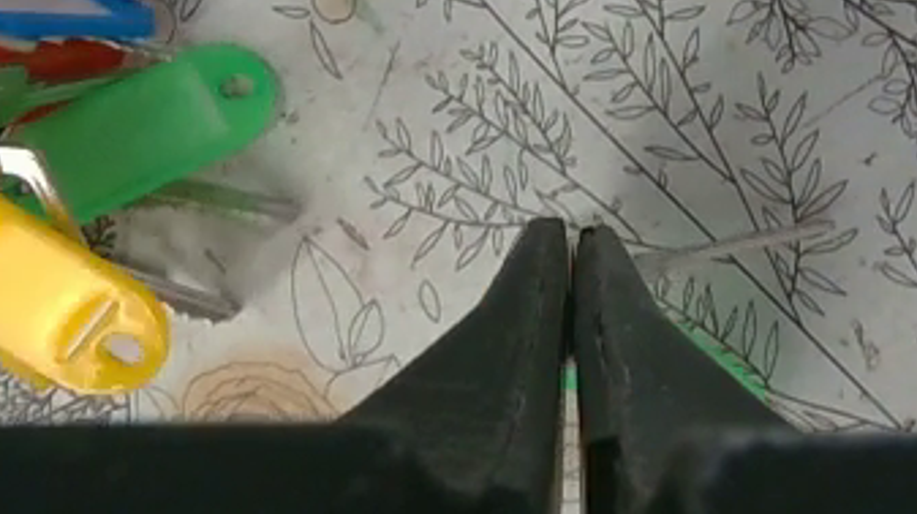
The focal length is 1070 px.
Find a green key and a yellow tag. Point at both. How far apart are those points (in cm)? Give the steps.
Green key: pixel (183, 112), depth ≈ 18.3 cm
Yellow tag: pixel (28, 289), depth ≈ 15.0 cm
Difference in the image plane ≈ 2.7 cm
Depth difference = 18.3 − 15.0 = 3.3 cm
Total distance = √(difference in the image plane² + depth difference²) = √(2.7² + 3.3²) = 4.3 cm
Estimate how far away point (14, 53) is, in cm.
16.7
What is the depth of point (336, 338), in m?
0.197
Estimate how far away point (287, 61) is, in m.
0.195
